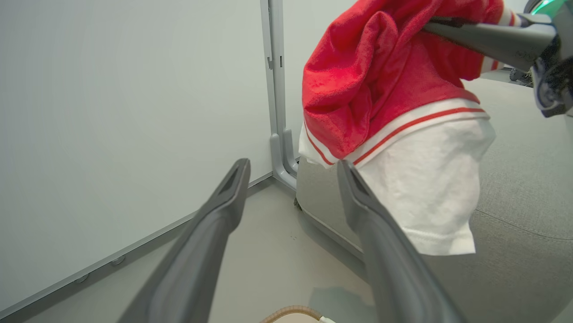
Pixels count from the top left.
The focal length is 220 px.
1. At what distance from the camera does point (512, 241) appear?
About 0.310 metres
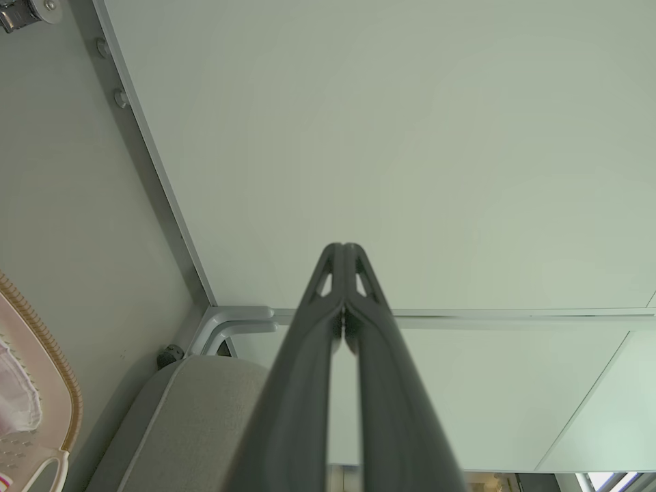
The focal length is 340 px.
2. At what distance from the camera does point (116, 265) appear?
About 0.680 metres
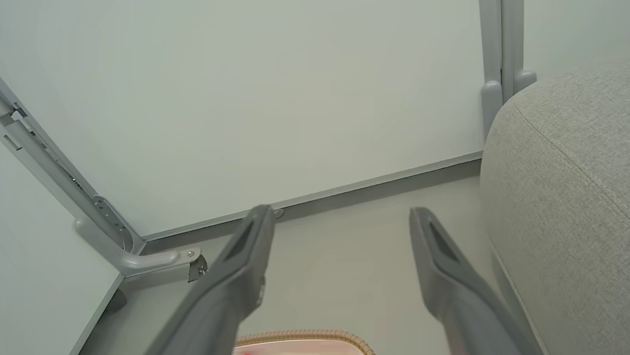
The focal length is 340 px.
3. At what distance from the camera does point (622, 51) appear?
About 0.384 metres
